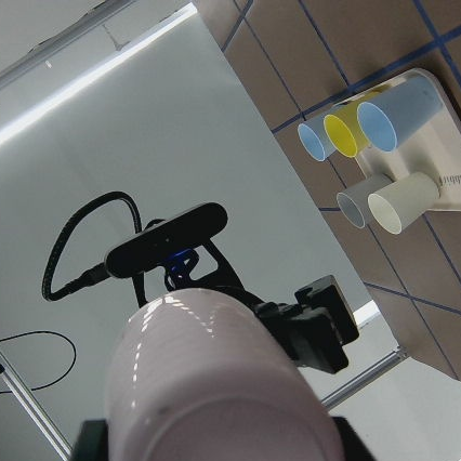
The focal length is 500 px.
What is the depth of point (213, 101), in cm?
240.2
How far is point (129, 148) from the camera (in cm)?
238.5
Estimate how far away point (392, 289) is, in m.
1.207
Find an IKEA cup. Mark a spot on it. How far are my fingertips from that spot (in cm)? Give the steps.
Where the fingertips would meet: at (213, 441), depth ≈ 16.0 cm
IKEA cup: at (392, 116), depth ≈ 63.1 cm
Forward = object depth - fingertip depth = 63.1 - 16.0 = 47.1 cm
Right of the fingertips ≈ 25.9 cm
Down from the fingertips ≈ -23.8 cm
Distance = sqrt(forward^2 + right^2 + down^2) = sqrt(47.1^2 + 25.9^2 + (-23.8)^2) = 58.8 cm
